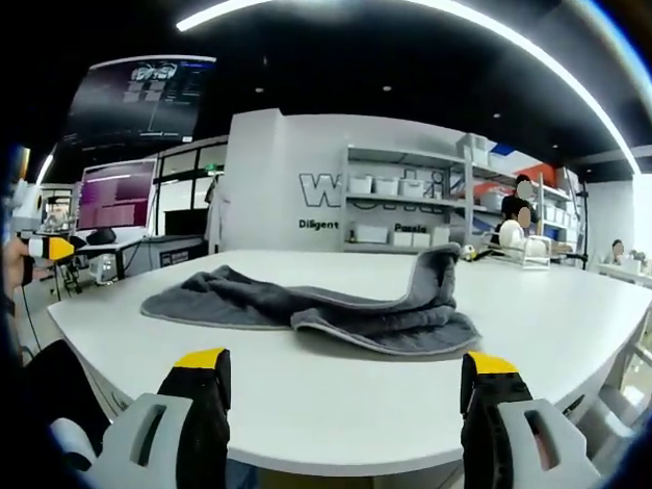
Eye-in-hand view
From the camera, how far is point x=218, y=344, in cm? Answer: 24.5 cm
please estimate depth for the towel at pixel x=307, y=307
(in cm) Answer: 30.3 cm
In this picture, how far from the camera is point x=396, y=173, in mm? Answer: 2884 mm
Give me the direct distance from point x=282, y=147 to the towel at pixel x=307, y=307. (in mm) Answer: 3082 mm
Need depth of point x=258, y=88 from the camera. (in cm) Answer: 235.7 cm
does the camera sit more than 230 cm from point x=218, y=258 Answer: No
